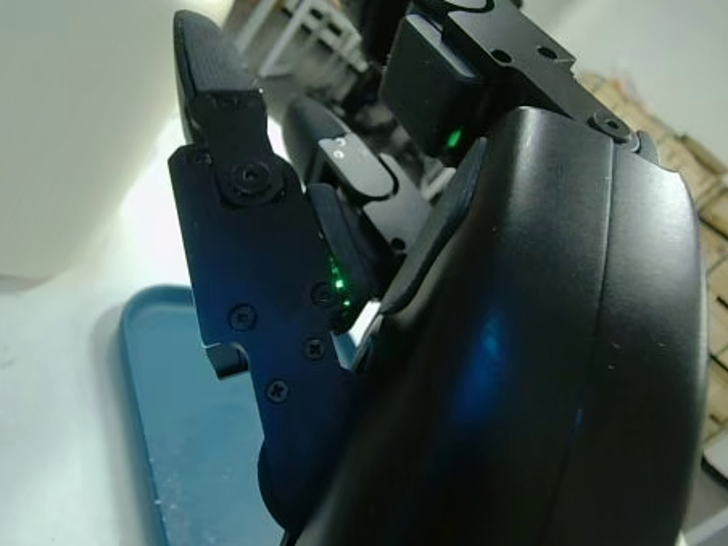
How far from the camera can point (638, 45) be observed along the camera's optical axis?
3.43 meters

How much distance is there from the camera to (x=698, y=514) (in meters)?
2.89

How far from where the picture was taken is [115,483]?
0.20 metres

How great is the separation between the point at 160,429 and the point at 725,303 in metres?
3.86

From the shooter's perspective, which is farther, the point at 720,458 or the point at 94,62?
the point at 720,458

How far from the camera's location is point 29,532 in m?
0.17

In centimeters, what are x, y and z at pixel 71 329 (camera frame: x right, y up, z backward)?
(-14.0, -2.7, -23.4)

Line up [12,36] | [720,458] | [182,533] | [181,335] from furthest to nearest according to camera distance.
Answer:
[720,458], [181,335], [182,533], [12,36]

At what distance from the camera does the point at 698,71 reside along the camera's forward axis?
3330 mm

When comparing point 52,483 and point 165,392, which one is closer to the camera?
point 52,483

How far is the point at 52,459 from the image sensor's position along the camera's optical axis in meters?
0.19

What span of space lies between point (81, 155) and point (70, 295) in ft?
0.26

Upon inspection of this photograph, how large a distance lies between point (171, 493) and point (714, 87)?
426.2 centimetres

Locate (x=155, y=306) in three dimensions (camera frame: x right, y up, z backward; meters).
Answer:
(-0.117, -0.019, -0.275)

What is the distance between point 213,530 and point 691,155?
4.07m

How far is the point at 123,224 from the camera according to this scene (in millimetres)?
302

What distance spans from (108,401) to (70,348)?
31mm

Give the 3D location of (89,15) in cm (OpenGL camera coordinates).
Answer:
(-10.0, 9.4, -16.6)

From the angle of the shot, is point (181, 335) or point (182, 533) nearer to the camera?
point (182, 533)

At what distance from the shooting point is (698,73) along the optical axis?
10.932 feet

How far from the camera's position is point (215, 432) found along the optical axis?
24.8 centimetres

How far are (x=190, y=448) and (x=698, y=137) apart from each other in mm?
4151

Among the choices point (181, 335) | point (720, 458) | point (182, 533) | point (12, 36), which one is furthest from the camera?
point (720, 458)
